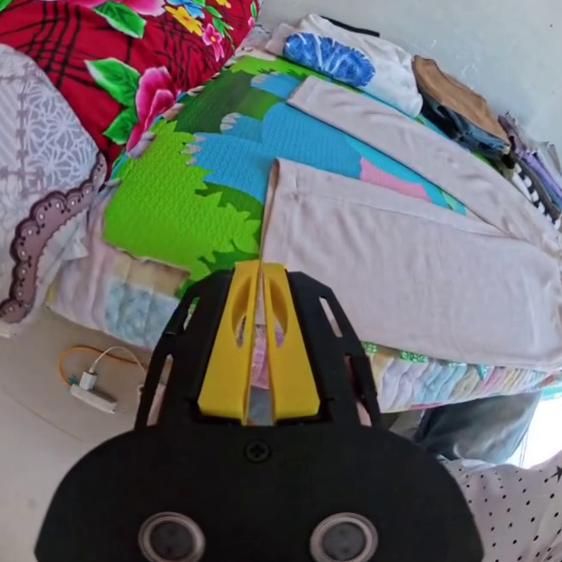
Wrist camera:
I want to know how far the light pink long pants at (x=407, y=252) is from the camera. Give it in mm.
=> The camera sees the light pink long pants at (x=407, y=252) at a depth of 278 mm.
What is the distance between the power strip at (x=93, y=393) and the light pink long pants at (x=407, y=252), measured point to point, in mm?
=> As the crow flies, the power strip at (x=93, y=393) to the light pink long pants at (x=407, y=252) is 845 mm.
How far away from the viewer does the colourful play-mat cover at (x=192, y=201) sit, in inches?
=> The estimated depth of the colourful play-mat cover at (x=192, y=201) from the camera is 8.6 in.
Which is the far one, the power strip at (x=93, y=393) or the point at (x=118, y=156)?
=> Between the power strip at (x=93, y=393) and the point at (x=118, y=156), the object deeper in the scene is the power strip at (x=93, y=393).
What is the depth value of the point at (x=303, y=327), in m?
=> The distance between the lens and the point at (x=303, y=327) is 0.087 m.
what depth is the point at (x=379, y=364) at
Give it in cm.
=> The point at (x=379, y=364) is at a depth of 25.3 cm.
